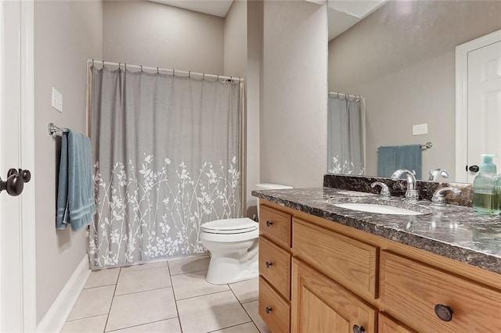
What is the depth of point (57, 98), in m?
1.44
